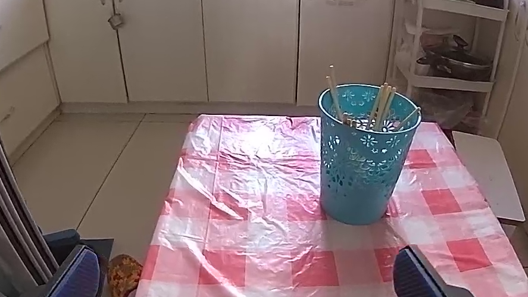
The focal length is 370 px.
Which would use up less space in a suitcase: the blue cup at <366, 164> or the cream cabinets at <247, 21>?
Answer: the blue cup
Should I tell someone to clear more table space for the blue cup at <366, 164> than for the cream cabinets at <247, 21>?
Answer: no
